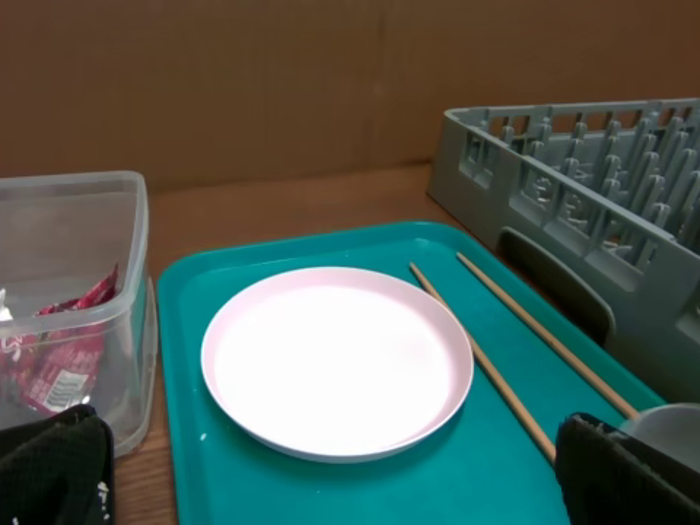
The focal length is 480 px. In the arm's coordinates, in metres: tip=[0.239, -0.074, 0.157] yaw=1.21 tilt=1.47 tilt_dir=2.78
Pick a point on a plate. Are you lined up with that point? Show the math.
Plate: pixel (339, 362)
Where the gripper would land, going straight down: below the picture
Offset right in the picture ≈ 0.012 m
Offset up in the picture ≈ 0.188 m
Picture right, in the arm's axes = (cos(yaw), sin(yaw)) = (cos(1.21), sin(1.21)) = (0.353, 0.936)
Picture up, in the arm's axes = (-sin(yaw), cos(yaw)) = (-0.936, 0.353)
Move = offset right × picture right + offset up × picture up = 0.012 × (0.353, 0.936) + 0.188 × (-0.936, 0.353) = (-0.172, 0.078) m
New position = tip + move = (0.239, -0.074) + (-0.172, 0.078) = (0.067, 0.004) m
Distance to move = √((-0.172)² + 0.078²) = 0.189 m
Lined up (within 0.02 m)? 0.189 ≥ 0.02, so no
